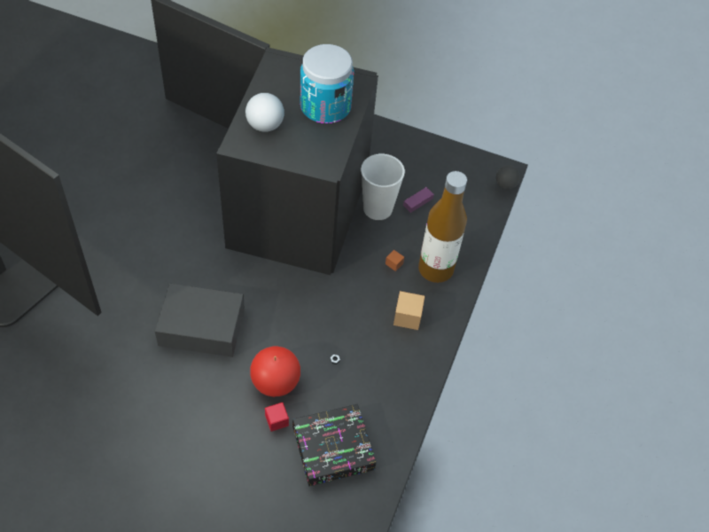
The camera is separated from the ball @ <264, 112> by 1.3 meters.
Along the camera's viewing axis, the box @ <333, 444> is 1.3 meters out.
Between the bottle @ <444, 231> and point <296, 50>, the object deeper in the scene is point <296, 50>.
